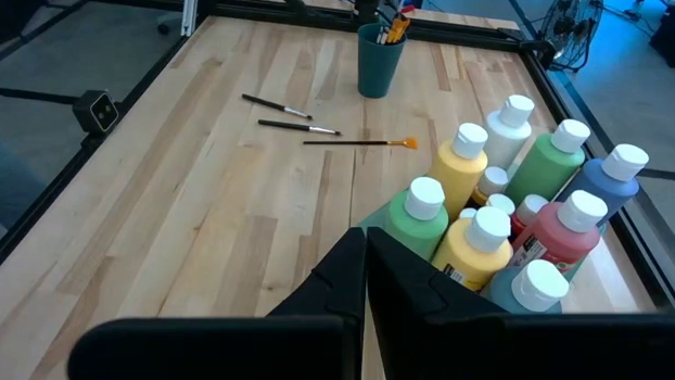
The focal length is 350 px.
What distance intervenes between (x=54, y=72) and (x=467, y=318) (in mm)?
2635

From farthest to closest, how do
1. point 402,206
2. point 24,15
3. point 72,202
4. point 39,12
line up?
1. point 39,12
2. point 24,15
3. point 72,202
4. point 402,206

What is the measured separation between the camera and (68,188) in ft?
1.45

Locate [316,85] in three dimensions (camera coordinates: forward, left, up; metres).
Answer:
(0.641, 0.039, 0.191)

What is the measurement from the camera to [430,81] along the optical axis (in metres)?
0.68

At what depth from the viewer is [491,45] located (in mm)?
797

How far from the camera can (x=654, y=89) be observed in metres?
2.51

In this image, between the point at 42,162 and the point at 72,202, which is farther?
the point at 42,162

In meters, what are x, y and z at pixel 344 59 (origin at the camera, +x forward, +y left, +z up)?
(0.712, -0.014, 0.266)

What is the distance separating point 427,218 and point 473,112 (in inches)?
16.94

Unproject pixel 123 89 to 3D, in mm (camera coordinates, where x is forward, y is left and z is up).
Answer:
(1939, 1191, 558)

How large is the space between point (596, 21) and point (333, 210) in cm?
288.4

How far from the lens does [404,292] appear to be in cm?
6.9

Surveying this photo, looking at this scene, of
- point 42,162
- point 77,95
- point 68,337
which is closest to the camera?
point 68,337

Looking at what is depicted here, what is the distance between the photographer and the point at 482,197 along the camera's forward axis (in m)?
0.38

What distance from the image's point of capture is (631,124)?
7.145ft

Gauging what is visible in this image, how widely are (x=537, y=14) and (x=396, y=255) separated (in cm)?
393.8

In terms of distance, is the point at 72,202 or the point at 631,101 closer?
the point at 72,202

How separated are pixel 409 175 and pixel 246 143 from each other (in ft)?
0.80

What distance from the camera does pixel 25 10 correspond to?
7.170 ft

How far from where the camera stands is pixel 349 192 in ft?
1.57

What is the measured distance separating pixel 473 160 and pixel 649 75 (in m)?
3.35

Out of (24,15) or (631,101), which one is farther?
(631,101)
